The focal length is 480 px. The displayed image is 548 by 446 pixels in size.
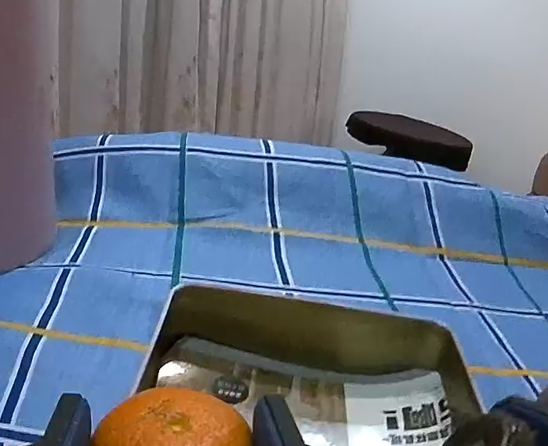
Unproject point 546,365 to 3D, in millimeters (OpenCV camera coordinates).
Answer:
(204, 93, 300)

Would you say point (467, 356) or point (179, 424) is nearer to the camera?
point (179, 424)

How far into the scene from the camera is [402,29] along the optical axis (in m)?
2.484

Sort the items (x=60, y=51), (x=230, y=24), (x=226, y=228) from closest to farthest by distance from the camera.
(x=226, y=228)
(x=60, y=51)
(x=230, y=24)

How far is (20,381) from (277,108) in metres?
2.037

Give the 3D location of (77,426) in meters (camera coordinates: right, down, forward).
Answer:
(-0.042, 0.045, 0.093)

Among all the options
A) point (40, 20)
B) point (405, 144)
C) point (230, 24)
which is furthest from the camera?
point (405, 144)

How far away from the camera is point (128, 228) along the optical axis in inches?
15.16

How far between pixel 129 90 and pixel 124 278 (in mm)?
1099

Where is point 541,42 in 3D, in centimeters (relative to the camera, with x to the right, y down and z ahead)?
(148.1, -98.8, 218.2)

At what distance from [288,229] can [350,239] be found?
0.178 ft

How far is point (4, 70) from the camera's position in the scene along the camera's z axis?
266 mm

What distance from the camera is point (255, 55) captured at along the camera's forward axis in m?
1.807

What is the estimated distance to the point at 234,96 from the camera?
177.1 centimetres

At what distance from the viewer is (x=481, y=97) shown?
7.990 feet

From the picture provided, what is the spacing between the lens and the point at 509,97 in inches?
93.18

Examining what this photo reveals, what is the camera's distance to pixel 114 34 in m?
1.152

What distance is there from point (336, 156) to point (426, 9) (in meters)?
2.376

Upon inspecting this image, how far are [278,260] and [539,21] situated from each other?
255.9 cm

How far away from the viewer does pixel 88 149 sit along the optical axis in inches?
16.87

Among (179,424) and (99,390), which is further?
(99,390)

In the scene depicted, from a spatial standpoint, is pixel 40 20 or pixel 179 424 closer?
pixel 179 424

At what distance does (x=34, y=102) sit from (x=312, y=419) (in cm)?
26.9
